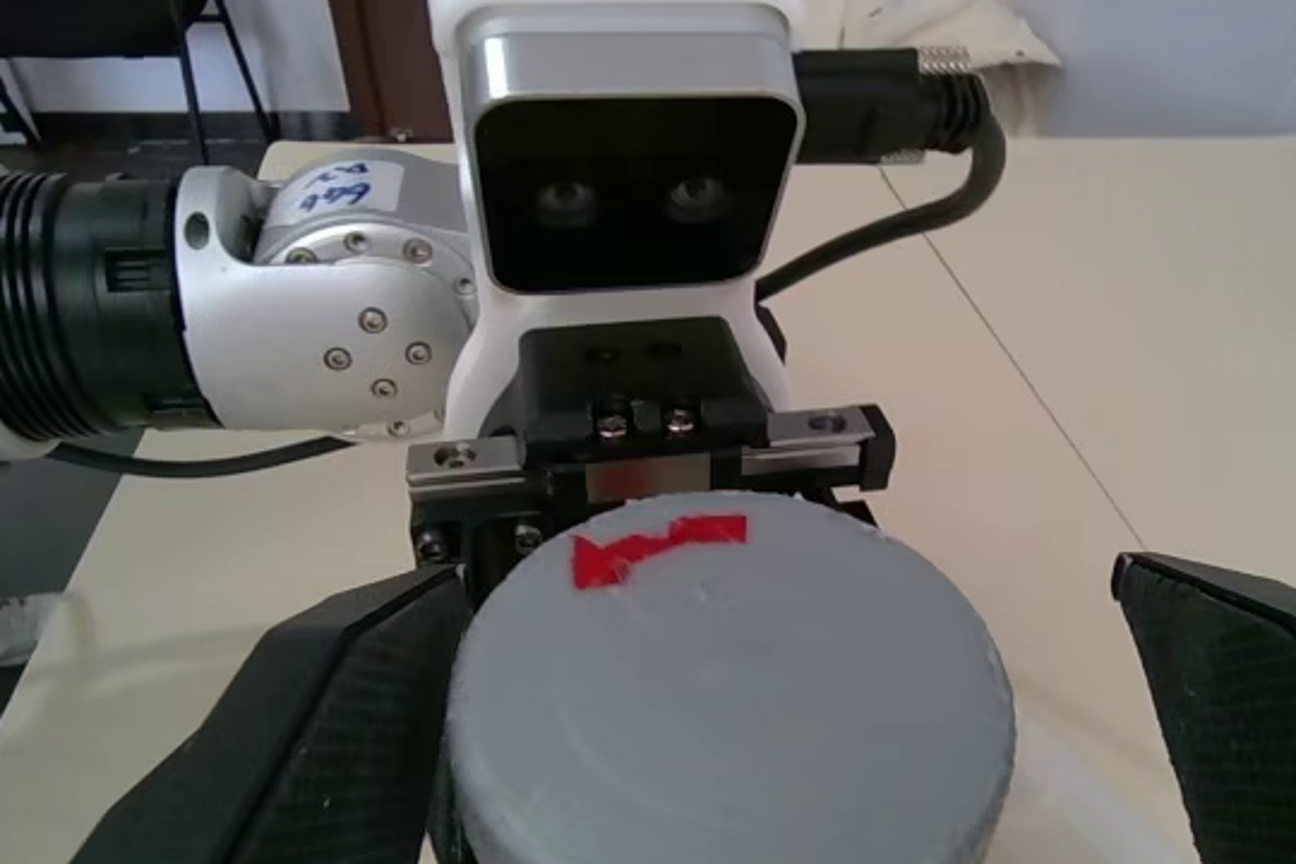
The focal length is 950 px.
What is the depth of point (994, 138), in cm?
14.6
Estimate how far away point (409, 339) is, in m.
0.20
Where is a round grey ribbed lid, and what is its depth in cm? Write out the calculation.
Pixel: (730, 757)
Edge pixels: (450, 747), (1014, 747)
Size in pixels = 1014 − 450 = 564 px
Actual size ≈ 4.5 cm
Depth = focal length × actual size / size in pixels = 950 × 4.5 / 564 = 7.6 cm
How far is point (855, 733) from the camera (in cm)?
7.3
